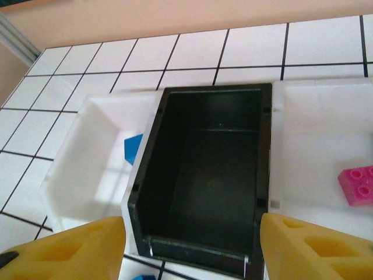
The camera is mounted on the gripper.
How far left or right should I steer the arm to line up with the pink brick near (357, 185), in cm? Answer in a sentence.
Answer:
The left/right displacement of the pink brick near (357, 185) relative to the tool tip is 15.9 centimetres right.
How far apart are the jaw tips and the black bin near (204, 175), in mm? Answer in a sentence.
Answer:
From the fingertips, the distance to the black bin near (204, 175) comes to 192 millimetres.
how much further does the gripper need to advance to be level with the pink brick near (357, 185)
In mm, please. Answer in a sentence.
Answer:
Moving straight along its axis, the tool tip reaches the level of the pink brick near (357, 185) after 107 millimetres.
